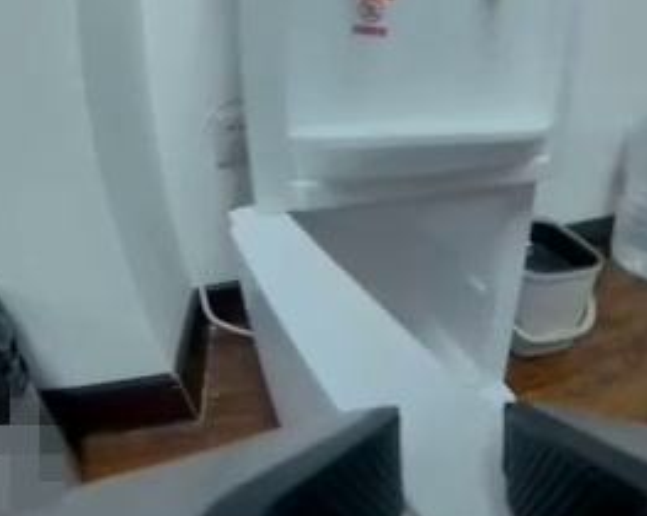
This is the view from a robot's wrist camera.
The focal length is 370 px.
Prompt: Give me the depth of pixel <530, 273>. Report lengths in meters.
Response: 0.495

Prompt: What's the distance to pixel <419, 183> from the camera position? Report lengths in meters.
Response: 0.274

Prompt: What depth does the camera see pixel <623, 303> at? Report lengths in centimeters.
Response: 63.6

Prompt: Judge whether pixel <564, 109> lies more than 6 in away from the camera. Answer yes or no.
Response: yes

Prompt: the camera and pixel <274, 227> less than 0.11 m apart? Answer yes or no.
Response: no

